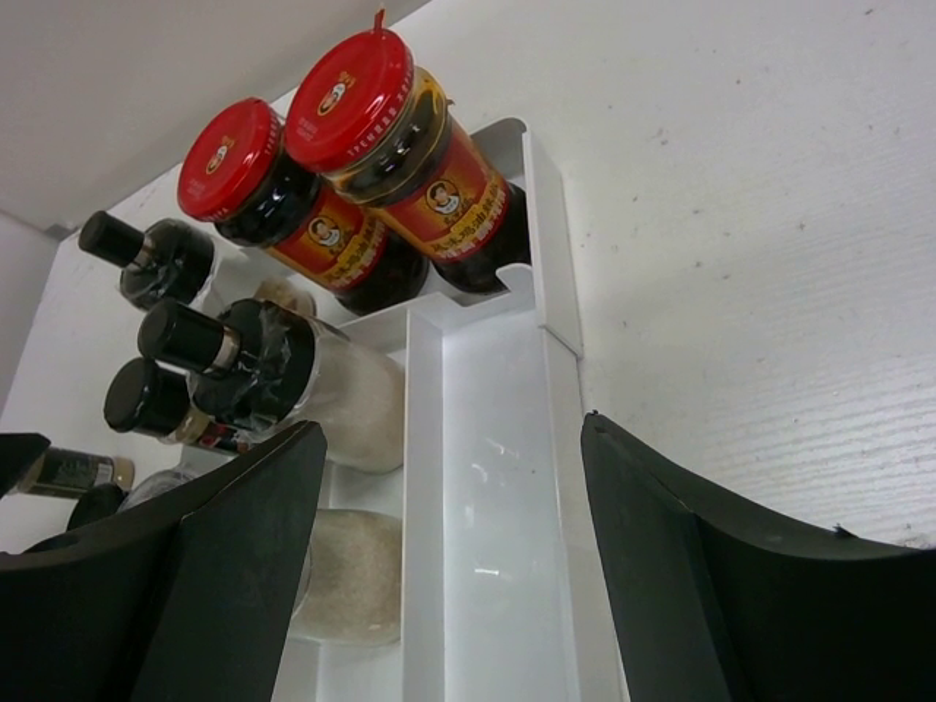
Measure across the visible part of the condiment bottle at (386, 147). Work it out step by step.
Physical size ≈ 13.9 cm
Endpoints: (319, 61), (498, 290)
Apparent size = sqrt((498 - 319)^2 + (290 - 61)^2) = 291 px
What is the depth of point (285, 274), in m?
0.434
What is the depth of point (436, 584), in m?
0.274
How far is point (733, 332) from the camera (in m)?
0.252
